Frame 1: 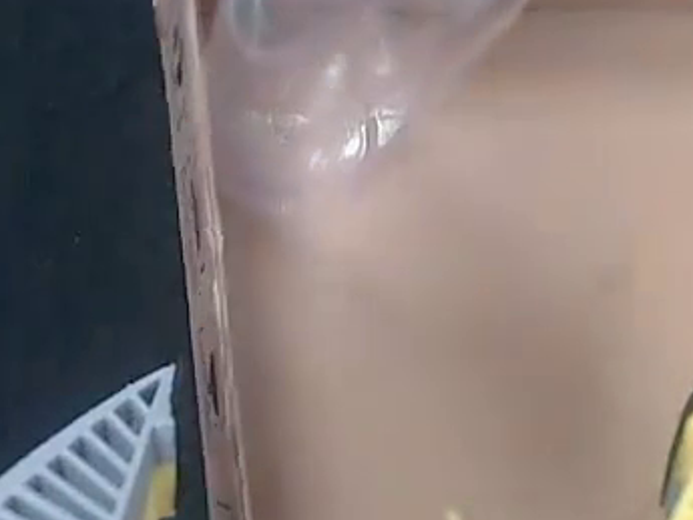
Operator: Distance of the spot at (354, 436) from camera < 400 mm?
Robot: Yes.
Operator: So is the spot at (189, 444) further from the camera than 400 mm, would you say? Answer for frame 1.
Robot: No.
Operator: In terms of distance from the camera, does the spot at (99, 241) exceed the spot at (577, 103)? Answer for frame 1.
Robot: No.
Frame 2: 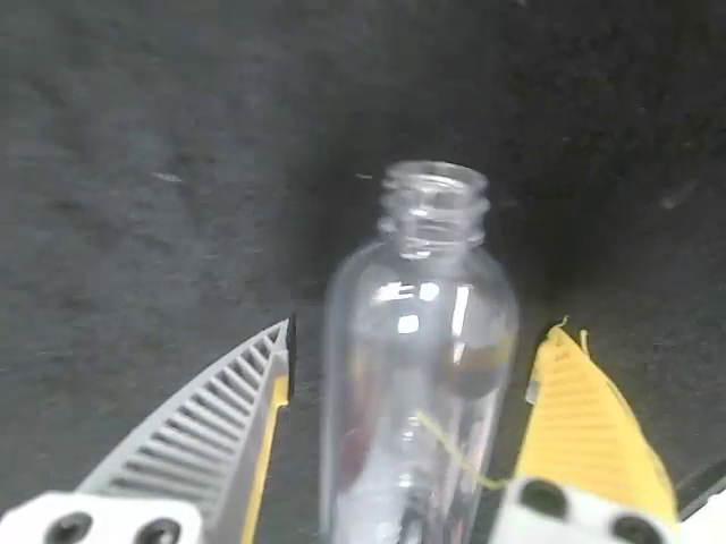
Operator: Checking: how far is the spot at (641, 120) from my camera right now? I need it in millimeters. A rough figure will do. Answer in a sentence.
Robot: From where the picture was taken, the spot at (641, 120) is about 112 mm away.
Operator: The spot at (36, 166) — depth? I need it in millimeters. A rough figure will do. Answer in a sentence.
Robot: The spot at (36, 166) is at a depth of 118 mm.
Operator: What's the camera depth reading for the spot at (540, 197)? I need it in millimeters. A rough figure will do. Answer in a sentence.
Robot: Relative to the camera, the spot at (540, 197) sits at a depth of 120 mm.
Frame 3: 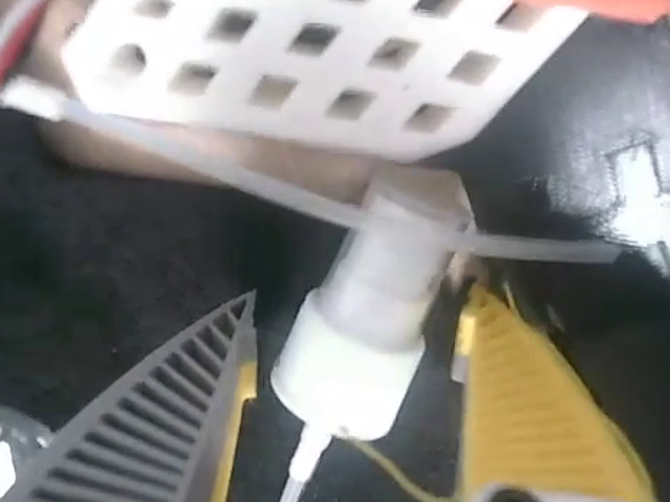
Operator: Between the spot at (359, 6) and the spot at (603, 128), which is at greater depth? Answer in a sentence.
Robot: Between the spot at (359, 6) and the spot at (603, 128), the more distant from the lens is the spot at (603, 128).
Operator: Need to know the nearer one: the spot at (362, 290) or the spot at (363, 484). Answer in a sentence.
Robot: Weighing the spot at (362, 290) against the spot at (363, 484) for camera distance, the nearer is the spot at (362, 290).
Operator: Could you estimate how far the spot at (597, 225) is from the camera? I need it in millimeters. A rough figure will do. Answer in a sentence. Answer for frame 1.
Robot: The spot at (597, 225) sits 223 mm from the camera.
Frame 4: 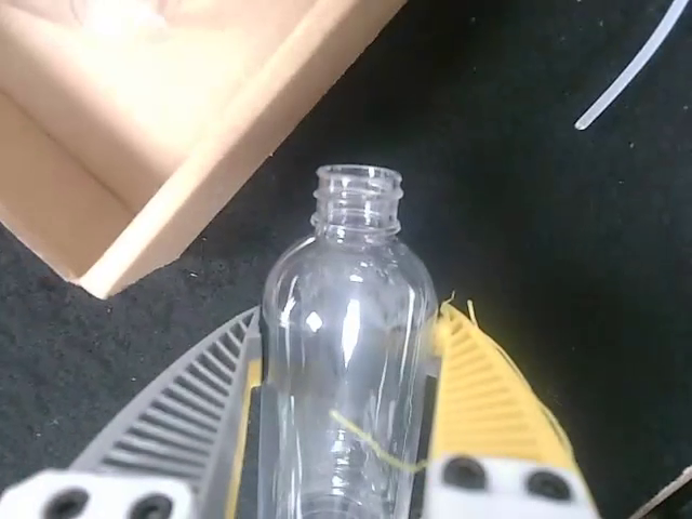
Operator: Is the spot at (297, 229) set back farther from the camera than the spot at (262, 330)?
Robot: Yes.
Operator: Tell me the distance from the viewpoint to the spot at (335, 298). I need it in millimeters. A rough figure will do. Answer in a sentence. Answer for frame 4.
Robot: Seen from the camera, the spot at (335, 298) lies at a depth of 113 mm.
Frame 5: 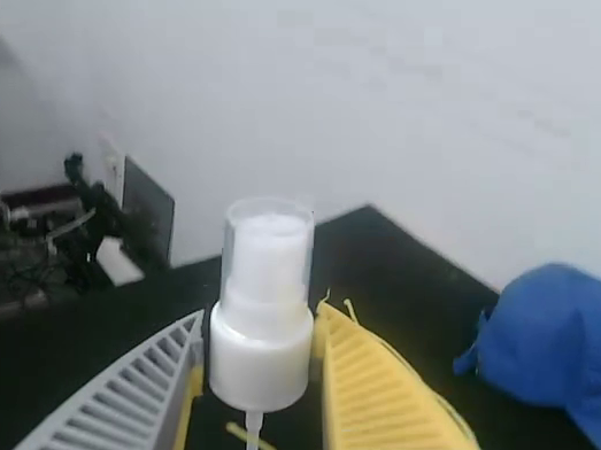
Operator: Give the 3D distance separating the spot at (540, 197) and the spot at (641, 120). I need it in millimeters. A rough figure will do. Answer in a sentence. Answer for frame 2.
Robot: Going straight from the spot at (540, 197) to the spot at (641, 120) covers 26 mm.
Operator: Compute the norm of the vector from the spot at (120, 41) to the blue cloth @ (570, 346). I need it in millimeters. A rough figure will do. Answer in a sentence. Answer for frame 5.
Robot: The vector from the spot at (120, 41) to the blue cloth @ (570, 346) has a length of 1271 mm.
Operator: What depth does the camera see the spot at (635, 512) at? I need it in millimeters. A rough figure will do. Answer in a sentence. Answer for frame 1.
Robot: The camera sees the spot at (635, 512) at a depth of 209 mm.
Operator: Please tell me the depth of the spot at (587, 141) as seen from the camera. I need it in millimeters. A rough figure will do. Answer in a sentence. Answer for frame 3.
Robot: The spot at (587, 141) is at a depth of 115 mm.
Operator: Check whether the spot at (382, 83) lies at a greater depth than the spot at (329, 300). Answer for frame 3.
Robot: No.
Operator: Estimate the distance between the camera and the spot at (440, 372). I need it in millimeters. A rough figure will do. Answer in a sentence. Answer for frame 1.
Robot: The spot at (440, 372) is at a depth of 203 mm.
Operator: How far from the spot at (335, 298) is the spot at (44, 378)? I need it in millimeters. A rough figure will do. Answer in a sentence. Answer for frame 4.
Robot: The Euclidean distance from the spot at (44, 378) to the spot at (335, 298) measures 145 mm.
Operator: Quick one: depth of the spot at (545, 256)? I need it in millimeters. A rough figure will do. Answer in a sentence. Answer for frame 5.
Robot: Measured from the camera, the spot at (545, 256) is 637 mm away.
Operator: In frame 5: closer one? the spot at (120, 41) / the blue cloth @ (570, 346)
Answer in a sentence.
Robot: Out of the spot at (120, 41) and the blue cloth @ (570, 346), closest to the camera is the blue cloth @ (570, 346).
